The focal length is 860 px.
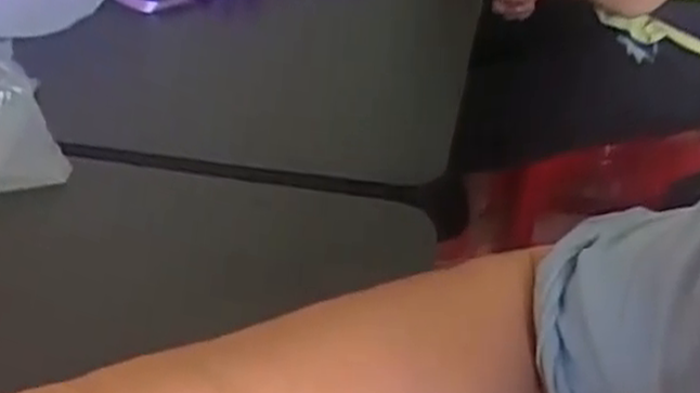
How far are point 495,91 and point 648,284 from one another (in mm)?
738

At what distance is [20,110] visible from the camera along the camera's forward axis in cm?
55.1

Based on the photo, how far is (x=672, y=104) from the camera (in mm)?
1281

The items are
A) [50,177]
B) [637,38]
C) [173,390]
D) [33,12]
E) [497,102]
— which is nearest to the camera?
[173,390]

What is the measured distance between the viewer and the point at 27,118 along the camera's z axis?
54.1cm

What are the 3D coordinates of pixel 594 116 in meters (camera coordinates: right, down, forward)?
(0.337, -0.110, 1.218)

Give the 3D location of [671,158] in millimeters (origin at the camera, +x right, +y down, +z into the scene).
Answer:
(482, -56, 1326)

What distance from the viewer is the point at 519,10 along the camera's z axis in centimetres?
139.7

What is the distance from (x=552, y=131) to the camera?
1.196 meters

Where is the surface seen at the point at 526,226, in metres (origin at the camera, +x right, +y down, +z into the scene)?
(0.292, 0.051, 1.449)

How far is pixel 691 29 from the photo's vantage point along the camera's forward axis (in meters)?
1.170

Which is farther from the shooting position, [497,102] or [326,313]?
[497,102]

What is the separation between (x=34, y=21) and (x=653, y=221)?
2.164 ft

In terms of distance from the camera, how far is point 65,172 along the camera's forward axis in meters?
0.507

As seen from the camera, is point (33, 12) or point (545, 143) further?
point (545, 143)

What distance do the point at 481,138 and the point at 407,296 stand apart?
796 mm

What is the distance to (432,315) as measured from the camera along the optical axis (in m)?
0.332

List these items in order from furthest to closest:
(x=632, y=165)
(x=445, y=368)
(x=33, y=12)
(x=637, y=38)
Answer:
(x=632, y=165) > (x=637, y=38) > (x=33, y=12) > (x=445, y=368)

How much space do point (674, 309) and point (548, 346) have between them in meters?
0.056

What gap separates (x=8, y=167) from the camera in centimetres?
51.0

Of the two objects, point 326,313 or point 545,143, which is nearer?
point 326,313

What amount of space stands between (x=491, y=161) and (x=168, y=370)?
975 mm

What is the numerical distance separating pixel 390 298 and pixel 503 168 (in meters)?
0.919
